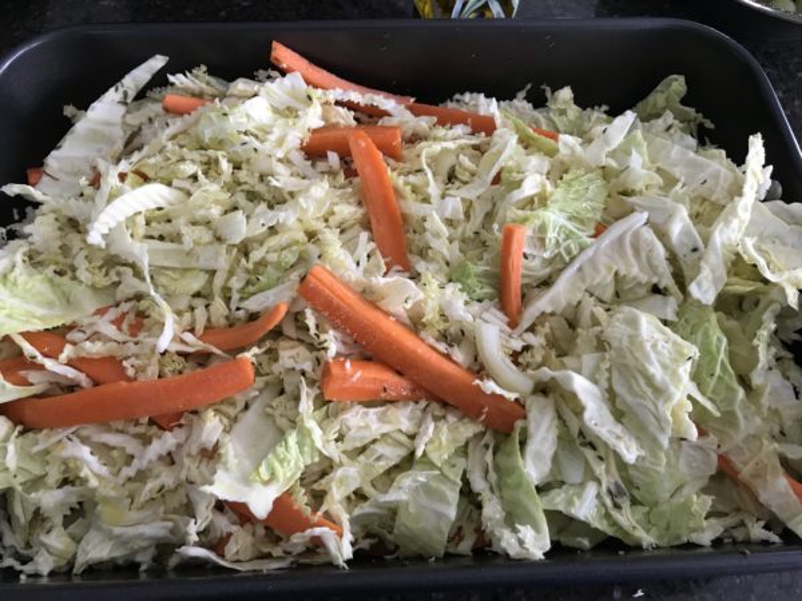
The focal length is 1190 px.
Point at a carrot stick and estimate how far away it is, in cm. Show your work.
Position in the image: (407, 351)
Opposite edges: (305, 279), (513, 424)
Span in pixels = sqrt((513 - 305)^2 + (424 - 279)^2) = 254 px
True span ≈ 10.3 cm
Distance from the camera = focal length * true span / span in pixels = 1190 * 10.3 / 254 = 48.3 cm
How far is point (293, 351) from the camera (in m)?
0.49
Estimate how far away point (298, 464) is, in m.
0.46
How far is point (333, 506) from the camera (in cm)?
46.4
